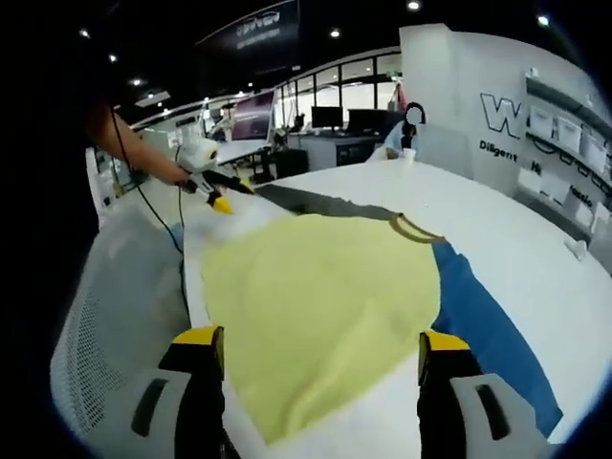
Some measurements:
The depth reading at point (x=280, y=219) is 47 cm.
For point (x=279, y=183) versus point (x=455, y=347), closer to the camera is point (x=455, y=347).
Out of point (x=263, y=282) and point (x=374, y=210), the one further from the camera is point (x=374, y=210).
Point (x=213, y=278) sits 31 cm from the camera.
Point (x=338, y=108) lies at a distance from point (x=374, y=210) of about 293 cm.
